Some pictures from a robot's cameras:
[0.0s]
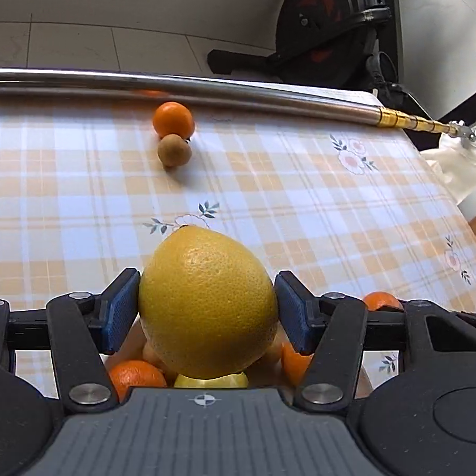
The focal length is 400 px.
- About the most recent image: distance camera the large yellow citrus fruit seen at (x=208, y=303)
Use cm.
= 12.5
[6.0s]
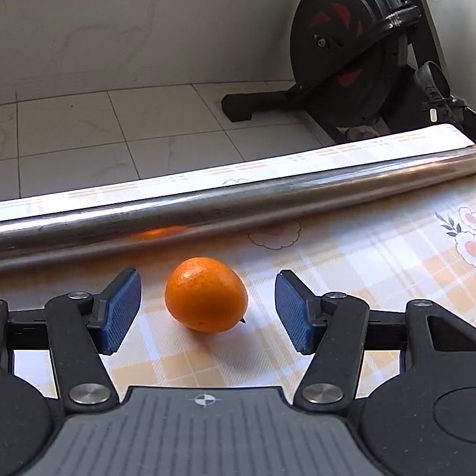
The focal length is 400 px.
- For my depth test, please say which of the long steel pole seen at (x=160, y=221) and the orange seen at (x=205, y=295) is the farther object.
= long steel pole
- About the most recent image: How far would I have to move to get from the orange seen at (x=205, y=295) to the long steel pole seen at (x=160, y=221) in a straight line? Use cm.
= 5.6
